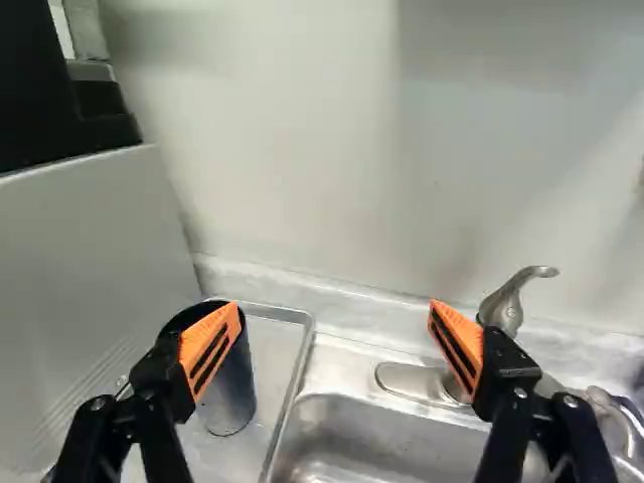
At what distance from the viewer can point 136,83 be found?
0.353 metres

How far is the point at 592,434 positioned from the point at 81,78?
47.0 centimetres

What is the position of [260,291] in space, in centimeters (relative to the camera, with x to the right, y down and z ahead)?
(-14.4, 7.8, 48.5)

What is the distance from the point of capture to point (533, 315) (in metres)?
0.419

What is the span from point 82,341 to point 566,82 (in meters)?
0.615

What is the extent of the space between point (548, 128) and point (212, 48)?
431mm

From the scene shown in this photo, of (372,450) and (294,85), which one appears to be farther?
(372,450)

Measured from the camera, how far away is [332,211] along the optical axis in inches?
15.58

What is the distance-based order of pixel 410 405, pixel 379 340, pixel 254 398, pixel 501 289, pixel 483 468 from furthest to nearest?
pixel 379 340, pixel 410 405, pixel 254 398, pixel 501 289, pixel 483 468

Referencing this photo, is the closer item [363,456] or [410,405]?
[410,405]

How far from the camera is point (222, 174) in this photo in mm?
403

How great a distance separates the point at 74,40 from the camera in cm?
23.4

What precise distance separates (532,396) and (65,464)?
18.2cm

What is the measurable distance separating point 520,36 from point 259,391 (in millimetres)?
557

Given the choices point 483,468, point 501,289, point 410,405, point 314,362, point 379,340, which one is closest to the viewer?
point 483,468

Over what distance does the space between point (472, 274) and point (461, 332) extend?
0.308 m

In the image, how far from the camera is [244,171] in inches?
15.44

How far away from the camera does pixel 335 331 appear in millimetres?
483

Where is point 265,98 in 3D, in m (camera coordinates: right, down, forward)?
(-0.092, -0.211, 0.329)

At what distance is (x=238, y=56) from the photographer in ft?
1.016

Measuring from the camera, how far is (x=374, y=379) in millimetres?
404

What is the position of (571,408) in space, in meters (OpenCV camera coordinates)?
(0.098, 0.064, 0.097)

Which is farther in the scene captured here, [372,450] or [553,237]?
[372,450]
